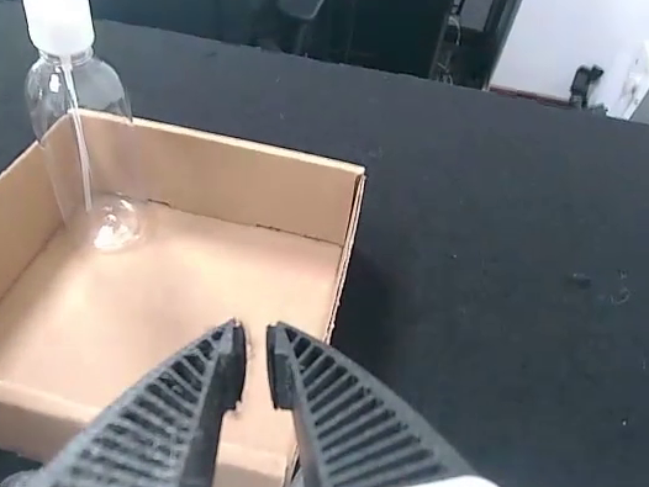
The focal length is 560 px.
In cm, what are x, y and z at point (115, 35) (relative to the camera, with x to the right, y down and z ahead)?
(-15.9, -15.9, 41.9)

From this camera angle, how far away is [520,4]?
1.319 m

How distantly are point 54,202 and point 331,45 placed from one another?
1.015 metres

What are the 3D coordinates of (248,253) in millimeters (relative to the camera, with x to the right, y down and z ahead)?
(-39, 5, 282)

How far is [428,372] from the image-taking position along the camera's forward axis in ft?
0.810

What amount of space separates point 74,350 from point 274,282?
9.4 centimetres

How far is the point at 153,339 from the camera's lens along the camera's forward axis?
0.244 meters

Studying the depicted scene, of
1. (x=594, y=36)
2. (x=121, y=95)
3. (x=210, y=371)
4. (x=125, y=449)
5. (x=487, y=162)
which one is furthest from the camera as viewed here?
(x=594, y=36)

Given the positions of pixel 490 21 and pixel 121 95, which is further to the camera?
pixel 490 21

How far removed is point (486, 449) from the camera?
0.742 feet

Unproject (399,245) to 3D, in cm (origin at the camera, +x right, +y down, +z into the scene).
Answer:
(3.9, 0.1, 29.7)

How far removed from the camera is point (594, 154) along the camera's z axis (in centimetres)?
36.9

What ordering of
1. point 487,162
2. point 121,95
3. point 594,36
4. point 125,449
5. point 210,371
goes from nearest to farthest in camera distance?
1. point 125,449
2. point 210,371
3. point 121,95
4. point 487,162
5. point 594,36

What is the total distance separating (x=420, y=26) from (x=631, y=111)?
18.73 inches

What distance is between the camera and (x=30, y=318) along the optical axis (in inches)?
9.67

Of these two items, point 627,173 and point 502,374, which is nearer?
point 502,374

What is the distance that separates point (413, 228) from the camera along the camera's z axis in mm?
307

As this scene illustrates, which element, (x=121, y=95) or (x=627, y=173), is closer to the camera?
(x=121, y=95)

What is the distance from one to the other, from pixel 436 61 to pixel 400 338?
1.248 metres

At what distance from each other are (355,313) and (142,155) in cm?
13.0

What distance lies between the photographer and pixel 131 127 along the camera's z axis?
0.253 meters

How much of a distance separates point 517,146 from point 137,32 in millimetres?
290

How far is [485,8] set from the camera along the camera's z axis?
1394 mm
